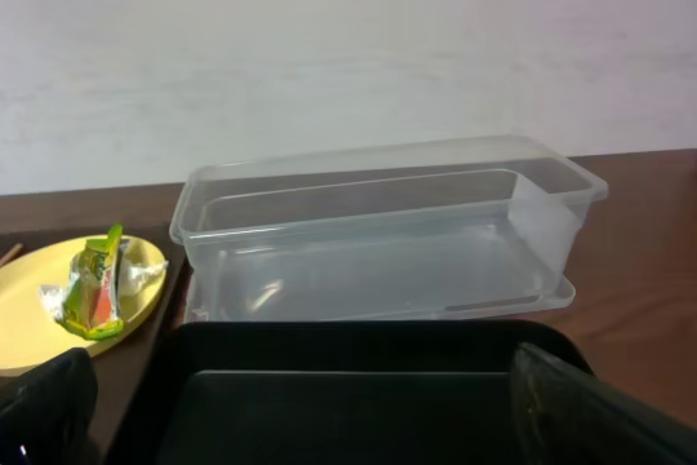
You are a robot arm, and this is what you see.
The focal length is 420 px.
What distance lies between the plate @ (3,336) and the tips of the gripper? Tell me briefly.
Answer:
Distance from the fingertips to the plate: 360mm.
